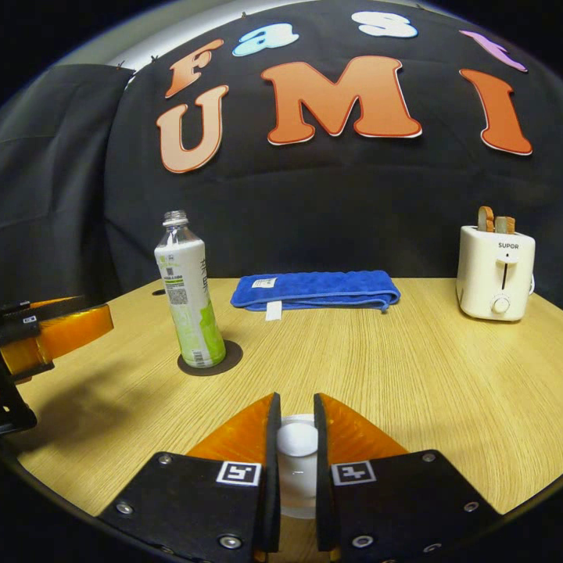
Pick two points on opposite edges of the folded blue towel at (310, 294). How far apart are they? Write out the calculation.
True size: about 36.2 cm
Opposite edges: (230, 299), (397, 289)
Size in pixels = sqrt((397 - 230)^2 + (299 - 289)^2) = 167 px
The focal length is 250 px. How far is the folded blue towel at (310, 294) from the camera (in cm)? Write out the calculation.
Distance from the camera = focal length * true size / size in pixels = 250 * 36.2 / 167 = 54.2 cm
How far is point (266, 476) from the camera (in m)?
0.066
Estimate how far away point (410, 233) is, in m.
0.546
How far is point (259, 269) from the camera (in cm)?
71.9
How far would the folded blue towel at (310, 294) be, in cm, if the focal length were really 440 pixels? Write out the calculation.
Distance from the camera = focal length * true size / size in pixels = 440 * 36.2 / 167 = 95.4 cm
